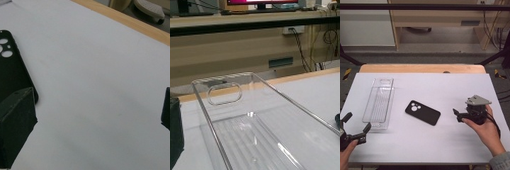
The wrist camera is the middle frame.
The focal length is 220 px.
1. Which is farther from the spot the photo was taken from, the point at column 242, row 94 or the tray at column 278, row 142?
The point at column 242, row 94.
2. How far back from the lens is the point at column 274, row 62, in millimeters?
1695 mm.
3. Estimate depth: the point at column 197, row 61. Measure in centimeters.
147.8 cm.
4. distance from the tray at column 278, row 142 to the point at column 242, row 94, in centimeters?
10.4 cm.
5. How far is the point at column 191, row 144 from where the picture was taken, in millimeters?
309 mm.
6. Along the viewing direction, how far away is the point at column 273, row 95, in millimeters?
293 mm.
